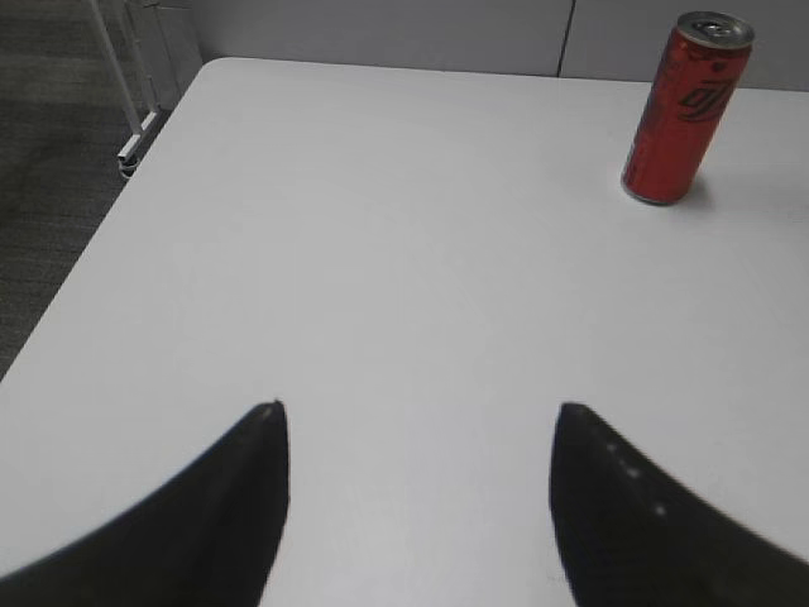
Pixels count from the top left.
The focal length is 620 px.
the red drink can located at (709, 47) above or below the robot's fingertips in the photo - above
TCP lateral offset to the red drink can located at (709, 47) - right: 20cm
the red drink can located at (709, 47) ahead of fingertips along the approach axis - 36cm
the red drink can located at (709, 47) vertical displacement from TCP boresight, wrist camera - up: 8cm
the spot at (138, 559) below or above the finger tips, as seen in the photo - below
